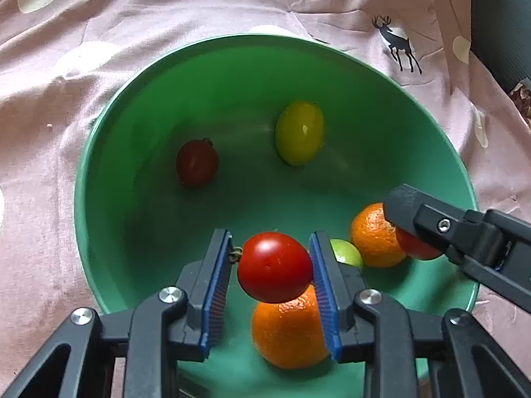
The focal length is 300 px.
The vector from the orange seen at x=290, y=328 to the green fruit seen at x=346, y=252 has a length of 5.0cm.
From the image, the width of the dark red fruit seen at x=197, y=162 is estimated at 2.8cm.
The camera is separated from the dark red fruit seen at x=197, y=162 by 18.2cm.
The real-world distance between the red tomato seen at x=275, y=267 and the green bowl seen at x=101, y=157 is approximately 8.4cm.
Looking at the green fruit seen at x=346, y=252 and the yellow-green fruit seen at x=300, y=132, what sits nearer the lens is the green fruit.
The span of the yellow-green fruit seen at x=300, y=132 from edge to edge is 3.5cm.
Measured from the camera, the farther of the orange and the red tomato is the orange.
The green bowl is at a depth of 11.3cm.
